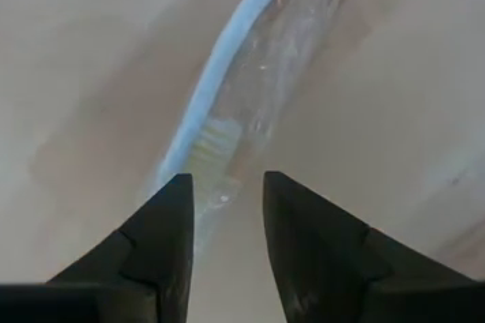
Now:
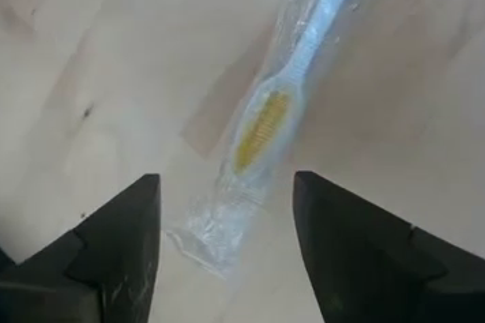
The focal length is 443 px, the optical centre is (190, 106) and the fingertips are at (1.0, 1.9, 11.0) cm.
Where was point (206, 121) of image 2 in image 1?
[55, 154]
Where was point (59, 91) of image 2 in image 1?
out of view
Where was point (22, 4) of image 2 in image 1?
out of view
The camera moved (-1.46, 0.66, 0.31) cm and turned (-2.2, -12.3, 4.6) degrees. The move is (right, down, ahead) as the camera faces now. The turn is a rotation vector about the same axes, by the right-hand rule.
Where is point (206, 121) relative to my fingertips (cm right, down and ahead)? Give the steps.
Match in image 1: (55, 154)
Lens distortion: small
Without the rotation = (55, 154) rotated by (2.2, 12.3, -4.6) degrees = (158, 142)
Shift in x = 158 - 206 = -48 px
Pixels from centre = 158 - 190 = -32 px
Depth = (focal length * move right - pixels from centre * move ahead) / shift = (443 * (-1.46) - (-32) * 0.31) / (-48) = (-646.78 - (-9.92)) / (-48) = -636.86 / (-48) = 13.3 cm
Right of the camera = (x - centre x) * depth / focal length = (206 - 190) * 13.3 / 443 = 0.5 cm
Down from the camera = (y - centre y) * depth / focal length = (121 - 106) * 13.3 / 443 = 0.5 cm
From the fingertips = (right, down, depth) - fingertips = (0.5, 0.5, 13.3) - (1.0, 1.9, 11.0) = (-0.5, -1.4, 2.3) cm
If I closed now, would that point be between the fingertips? no
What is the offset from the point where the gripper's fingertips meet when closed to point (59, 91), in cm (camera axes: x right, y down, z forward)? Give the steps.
Match in image 1: out of view, so can't triangulate
Estimated depth ~ 14.8 cm
Right of the camera = (x - centre x) * depth / focal length = (59 - 190) * 14.8 / 443 = -4.4 cm
Down from the camera = (y - centre y) * depth / focal length = (91 - 106) * 14.8 / 443 = -0.5 cm
From the fingertips = (right, down, depth) - fingertips = (-4.4, -0.5, 14.8) - (1.0, 1.9, 11.0) = (-5.4, -2.4, 3.8) cm
If I closed now, would that point be between the fingertips? no
